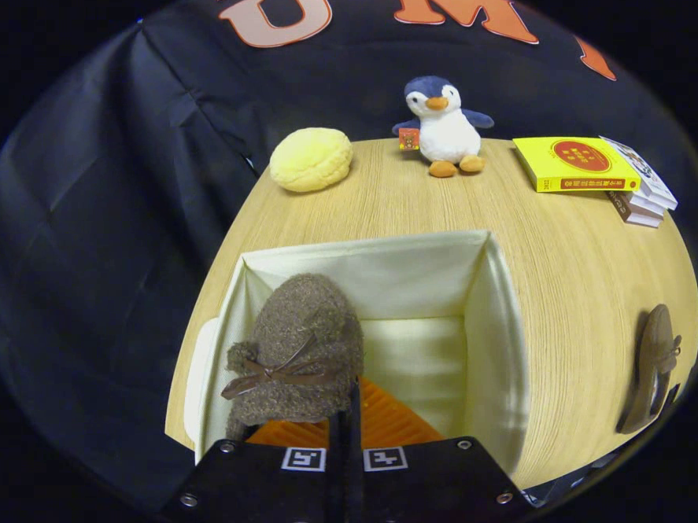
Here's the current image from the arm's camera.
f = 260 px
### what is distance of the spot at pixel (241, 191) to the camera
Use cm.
88.5

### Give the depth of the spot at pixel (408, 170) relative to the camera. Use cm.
47.5

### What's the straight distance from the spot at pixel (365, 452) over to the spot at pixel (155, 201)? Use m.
0.870

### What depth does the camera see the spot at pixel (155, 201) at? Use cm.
61.6

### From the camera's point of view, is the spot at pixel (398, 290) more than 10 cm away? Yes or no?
Yes

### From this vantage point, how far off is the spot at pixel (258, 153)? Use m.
0.866

